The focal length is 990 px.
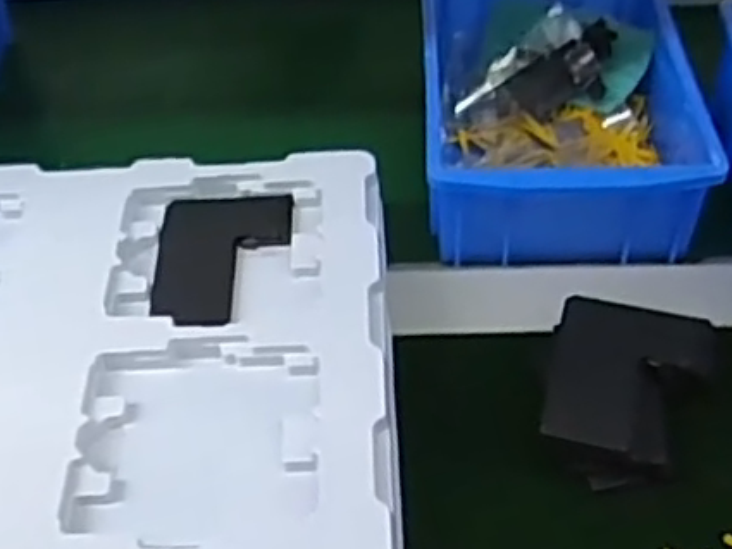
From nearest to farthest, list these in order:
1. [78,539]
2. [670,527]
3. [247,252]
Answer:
[78,539] → [670,527] → [247,252]

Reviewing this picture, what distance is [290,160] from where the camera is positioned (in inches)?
19.05

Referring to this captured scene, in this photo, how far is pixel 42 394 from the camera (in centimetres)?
38.8

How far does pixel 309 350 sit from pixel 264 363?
0.021m

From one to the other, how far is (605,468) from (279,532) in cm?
13.3

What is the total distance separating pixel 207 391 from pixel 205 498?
0.172ft

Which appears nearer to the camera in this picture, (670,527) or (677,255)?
(670,527)

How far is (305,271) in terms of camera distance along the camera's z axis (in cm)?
43.9

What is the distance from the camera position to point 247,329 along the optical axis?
0.415m

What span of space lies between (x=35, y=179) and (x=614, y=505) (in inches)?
12.13

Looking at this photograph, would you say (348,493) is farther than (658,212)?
No

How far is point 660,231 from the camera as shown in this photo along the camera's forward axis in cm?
47.5

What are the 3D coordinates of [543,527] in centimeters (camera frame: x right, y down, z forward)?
(6.9, 9.8, 38.4)

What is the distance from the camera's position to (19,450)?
1.217ft

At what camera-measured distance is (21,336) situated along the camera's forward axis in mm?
412

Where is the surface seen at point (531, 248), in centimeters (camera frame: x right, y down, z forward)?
(8.0, -1.3, 48.0)

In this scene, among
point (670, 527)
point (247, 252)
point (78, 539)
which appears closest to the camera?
point (78, 539)

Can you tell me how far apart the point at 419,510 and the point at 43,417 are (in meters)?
0.150

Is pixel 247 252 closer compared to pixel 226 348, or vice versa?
pixel 226 348

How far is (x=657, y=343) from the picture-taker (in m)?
0.412

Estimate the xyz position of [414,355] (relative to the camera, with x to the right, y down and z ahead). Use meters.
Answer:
(0.021, 0.036, 0.440)

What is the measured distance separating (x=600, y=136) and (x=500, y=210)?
0.356 ft

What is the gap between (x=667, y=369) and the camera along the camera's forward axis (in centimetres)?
40.6
